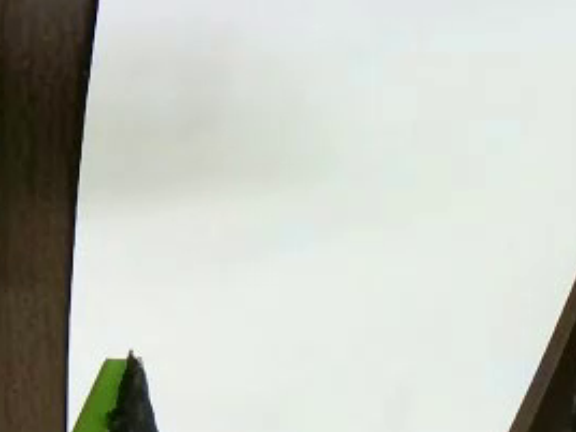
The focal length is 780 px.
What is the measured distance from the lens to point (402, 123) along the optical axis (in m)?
0.221

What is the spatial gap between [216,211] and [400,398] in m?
0.130

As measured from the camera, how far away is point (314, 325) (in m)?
0.245

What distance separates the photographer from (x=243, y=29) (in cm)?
18.0

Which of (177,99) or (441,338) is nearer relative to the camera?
(177,99)

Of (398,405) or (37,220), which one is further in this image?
(398,405)

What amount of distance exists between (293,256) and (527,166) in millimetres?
94

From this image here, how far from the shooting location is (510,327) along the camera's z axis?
0.310m

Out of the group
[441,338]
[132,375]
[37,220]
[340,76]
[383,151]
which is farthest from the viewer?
[441,338]

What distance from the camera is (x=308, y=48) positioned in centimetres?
19.2

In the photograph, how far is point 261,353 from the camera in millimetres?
240

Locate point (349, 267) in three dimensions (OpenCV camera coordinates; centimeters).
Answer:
(1.9, 1.6, 23.9)

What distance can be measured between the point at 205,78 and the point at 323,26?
33mm

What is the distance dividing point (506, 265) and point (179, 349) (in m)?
0.131

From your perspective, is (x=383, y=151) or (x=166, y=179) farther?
(x=383, y=151)

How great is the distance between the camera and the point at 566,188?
0.281 m

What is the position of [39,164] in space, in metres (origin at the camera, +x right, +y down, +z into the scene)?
(-0.057, -0.011, 0.173)

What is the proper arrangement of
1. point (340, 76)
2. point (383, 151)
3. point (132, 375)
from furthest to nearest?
point (383, 151)
point (340, 76)
point (132, 375)

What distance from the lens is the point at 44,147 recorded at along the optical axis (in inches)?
6.76

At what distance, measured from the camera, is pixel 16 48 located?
157 millimetres

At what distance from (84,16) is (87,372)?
0.328 feet

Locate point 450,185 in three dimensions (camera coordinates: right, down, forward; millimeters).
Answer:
(52, -9, 245)

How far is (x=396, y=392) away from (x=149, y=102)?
163 millimetres
